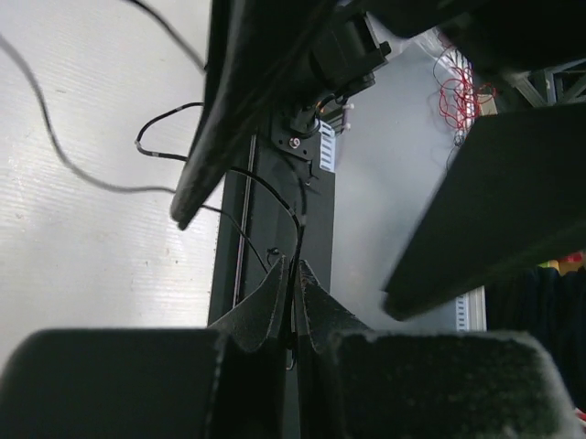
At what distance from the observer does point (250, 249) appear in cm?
41.3

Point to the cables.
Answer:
[298, 236]

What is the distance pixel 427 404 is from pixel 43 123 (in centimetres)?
36.5

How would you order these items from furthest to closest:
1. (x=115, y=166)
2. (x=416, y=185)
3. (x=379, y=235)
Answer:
(x=416, y=185) → (x=379, y=235) → (x=115, y=166)

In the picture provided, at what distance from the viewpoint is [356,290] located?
51.4 cm

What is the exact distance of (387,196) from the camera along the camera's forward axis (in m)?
0.59

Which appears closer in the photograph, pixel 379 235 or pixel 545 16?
pixel 545 16

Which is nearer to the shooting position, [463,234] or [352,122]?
[463,234]

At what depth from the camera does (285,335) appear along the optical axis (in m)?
0.08

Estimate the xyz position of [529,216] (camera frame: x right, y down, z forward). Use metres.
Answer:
(0.065, -0.002, 0.099)

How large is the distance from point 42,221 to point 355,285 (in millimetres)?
379

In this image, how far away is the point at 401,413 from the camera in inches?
1.15

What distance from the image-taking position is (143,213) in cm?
34.2

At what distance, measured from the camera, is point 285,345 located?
0.08 meters

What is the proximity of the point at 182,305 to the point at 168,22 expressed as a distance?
30.3cm

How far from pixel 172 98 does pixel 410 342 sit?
400 millimetres

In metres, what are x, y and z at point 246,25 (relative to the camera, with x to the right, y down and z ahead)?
(-0.009, -0.035, 0.063)

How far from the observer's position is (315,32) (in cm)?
6.2
